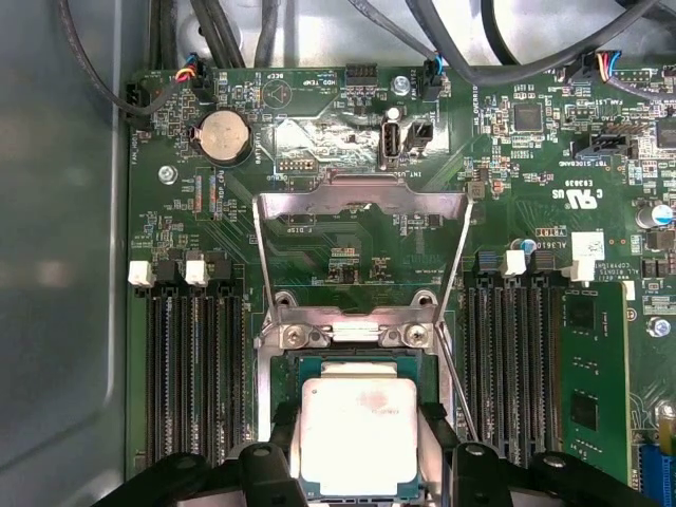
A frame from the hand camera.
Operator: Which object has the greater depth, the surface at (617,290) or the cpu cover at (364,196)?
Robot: The cpu cover at (364,196).
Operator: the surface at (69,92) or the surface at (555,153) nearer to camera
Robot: The surface at (69,92).
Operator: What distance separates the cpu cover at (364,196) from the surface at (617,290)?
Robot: About 9.3cm.
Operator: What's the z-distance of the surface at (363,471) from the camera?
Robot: About 15.5cm.
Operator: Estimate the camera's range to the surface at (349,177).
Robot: About 16.5cm.
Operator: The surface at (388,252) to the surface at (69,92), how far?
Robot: About 12.4cm.
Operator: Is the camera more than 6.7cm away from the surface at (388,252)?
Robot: Yes.
